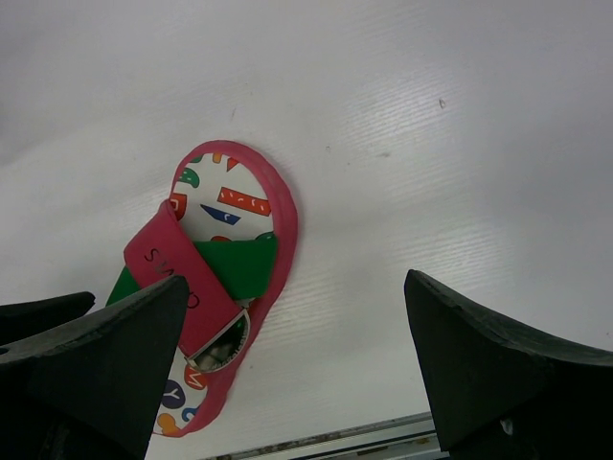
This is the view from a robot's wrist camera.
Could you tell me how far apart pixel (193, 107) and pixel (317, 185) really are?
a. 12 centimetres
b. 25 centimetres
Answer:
a
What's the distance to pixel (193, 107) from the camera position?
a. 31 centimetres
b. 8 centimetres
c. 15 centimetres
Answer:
a
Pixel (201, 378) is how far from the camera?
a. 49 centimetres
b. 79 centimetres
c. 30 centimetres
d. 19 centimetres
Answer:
c
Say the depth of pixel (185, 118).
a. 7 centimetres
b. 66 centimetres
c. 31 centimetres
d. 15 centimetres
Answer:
c
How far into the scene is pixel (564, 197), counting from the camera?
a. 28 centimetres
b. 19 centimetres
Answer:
a
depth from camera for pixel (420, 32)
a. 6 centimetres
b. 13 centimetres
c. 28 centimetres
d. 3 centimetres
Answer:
c
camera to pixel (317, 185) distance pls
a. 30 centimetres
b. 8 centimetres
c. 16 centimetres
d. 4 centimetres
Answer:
a
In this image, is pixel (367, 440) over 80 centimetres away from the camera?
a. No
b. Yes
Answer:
a
